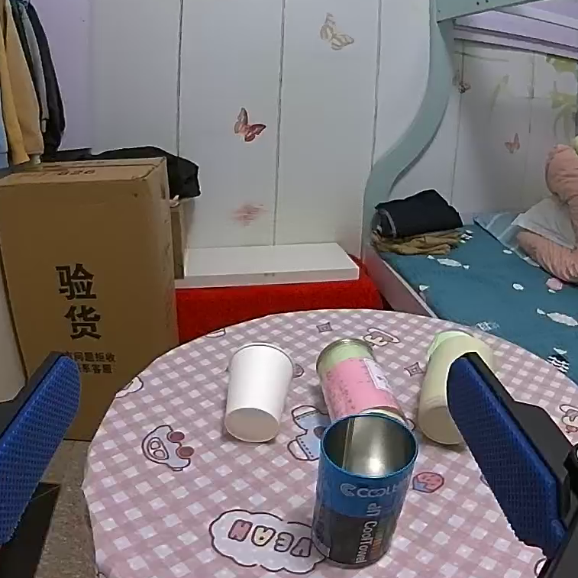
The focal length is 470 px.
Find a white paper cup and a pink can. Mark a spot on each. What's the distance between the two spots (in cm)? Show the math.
White paper cup: pixel (256, 394), depth: about 43.5 cm
Pink can: pixel (359, 380), depth: about 43.1 cm
Gap in the image plane: about 10.1 cm
Depth gap = 43.5 - 43.1 = 0.4 cm
Distance = sqrt(gap in the image plane^2 + depth gap^2) = sqrt(10.1^2 + 0.4^2) = 10.1 cm
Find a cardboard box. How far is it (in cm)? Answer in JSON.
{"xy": [88, 283], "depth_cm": 117.2}
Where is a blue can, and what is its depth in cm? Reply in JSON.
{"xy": [366, 489], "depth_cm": 25.6}
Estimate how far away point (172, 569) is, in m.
0.281
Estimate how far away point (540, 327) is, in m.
1.164
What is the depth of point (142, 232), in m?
1.149
